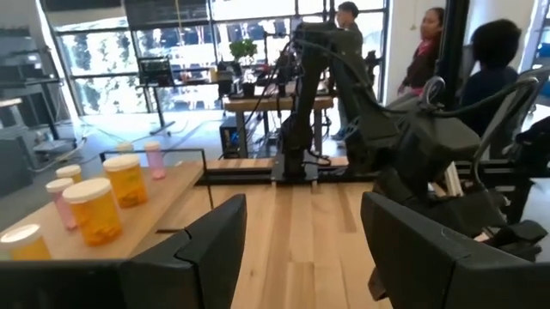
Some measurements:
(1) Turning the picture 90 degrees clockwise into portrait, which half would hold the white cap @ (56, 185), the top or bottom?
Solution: top
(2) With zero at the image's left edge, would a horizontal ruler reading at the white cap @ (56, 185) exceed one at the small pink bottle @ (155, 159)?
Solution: no
